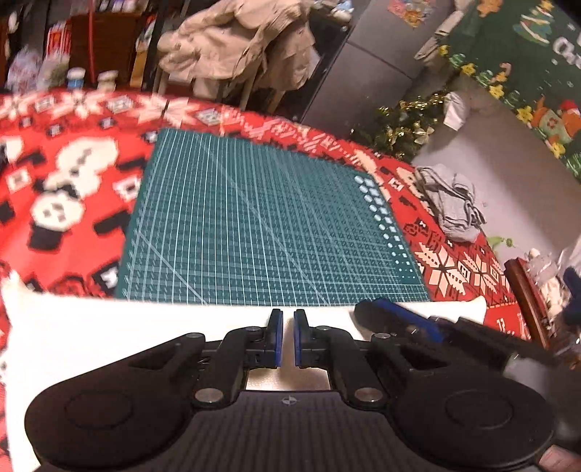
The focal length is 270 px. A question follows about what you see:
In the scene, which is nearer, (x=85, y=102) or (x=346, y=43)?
(x=85, y=102)

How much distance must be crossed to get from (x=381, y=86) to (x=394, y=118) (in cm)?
23.6

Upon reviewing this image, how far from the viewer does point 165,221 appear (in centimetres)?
19.8

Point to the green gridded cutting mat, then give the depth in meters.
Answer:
[261,225], 0.237 meters

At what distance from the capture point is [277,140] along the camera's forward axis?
1.142 ft

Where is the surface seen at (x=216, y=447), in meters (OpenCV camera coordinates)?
(-0.015, 0.039, 0.043)

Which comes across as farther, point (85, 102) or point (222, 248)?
point (85, 102)

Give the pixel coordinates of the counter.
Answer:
(73, 152)

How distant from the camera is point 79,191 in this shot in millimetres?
175

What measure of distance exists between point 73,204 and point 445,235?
0.482m

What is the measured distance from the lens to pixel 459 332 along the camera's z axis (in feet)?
0.440

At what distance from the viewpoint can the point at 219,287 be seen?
0.186m

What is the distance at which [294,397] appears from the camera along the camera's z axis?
0.203 ft

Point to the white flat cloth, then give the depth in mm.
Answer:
(153,326), 141 mm

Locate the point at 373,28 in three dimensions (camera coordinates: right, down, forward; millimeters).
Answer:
(436, -1179, 998)

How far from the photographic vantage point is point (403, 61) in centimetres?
115.4

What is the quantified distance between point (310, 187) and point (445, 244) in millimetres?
233

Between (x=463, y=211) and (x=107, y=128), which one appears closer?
(x=107, y=128)

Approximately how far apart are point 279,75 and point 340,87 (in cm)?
57.6

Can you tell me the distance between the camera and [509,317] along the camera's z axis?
0.342 meters
